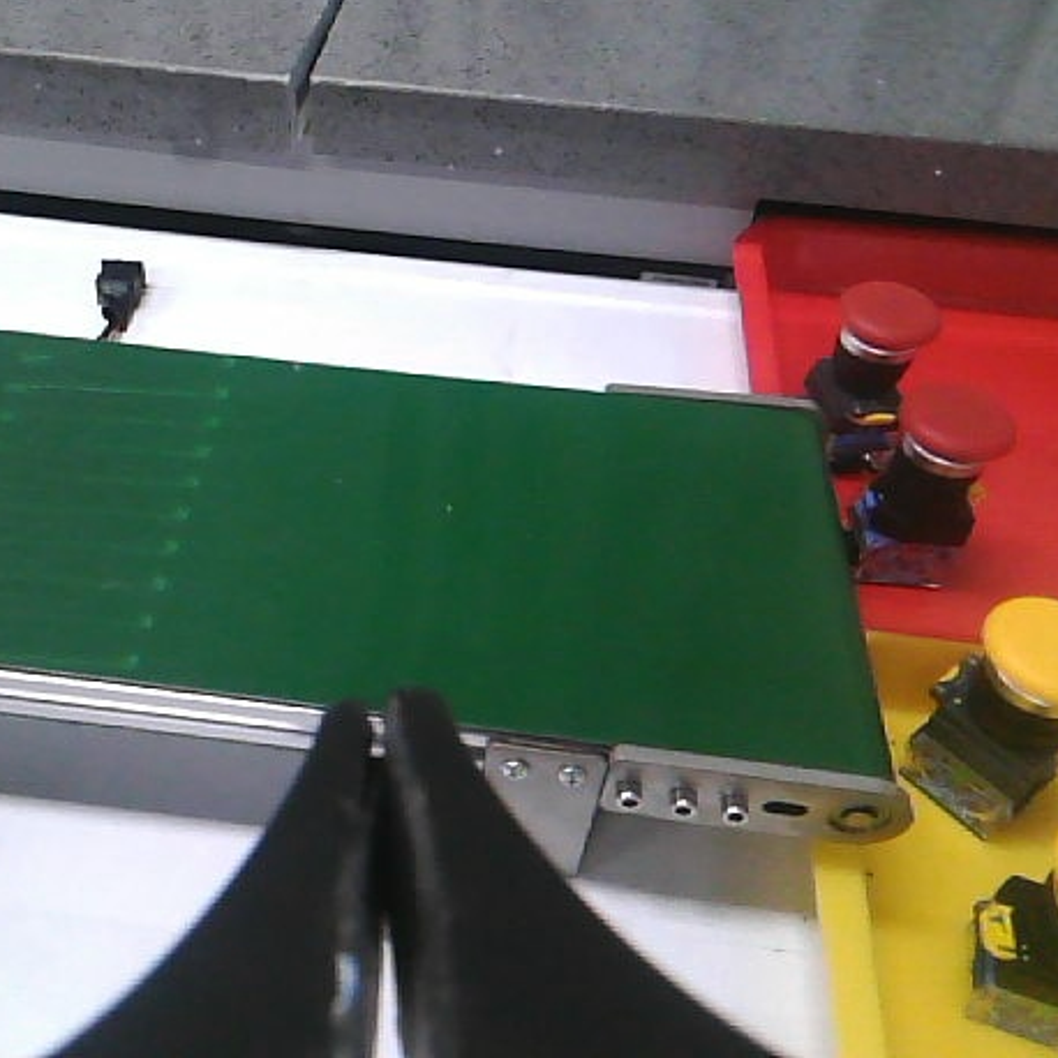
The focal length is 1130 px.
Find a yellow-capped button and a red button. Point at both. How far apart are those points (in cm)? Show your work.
Yellow-capped button: at (1054, 654), depth ≈ 32.7 cm
Red button: at (890, 317), depth ≈ 43.4 cm
Offset across the image ≈ 11.1 cm
Depth offset = 43.4 − 32.7 = 10.7 cm
Distance = √(offset across the image² + depth offset²) = √(11.1² + 10.7²) = 15.4 cm
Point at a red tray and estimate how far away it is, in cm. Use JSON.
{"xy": [1029, 306], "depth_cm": 55.1}
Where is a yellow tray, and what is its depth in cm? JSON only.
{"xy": [895, 897], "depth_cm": 35.4}
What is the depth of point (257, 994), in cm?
6.6
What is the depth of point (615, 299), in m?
0.567
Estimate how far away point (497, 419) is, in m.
0.400
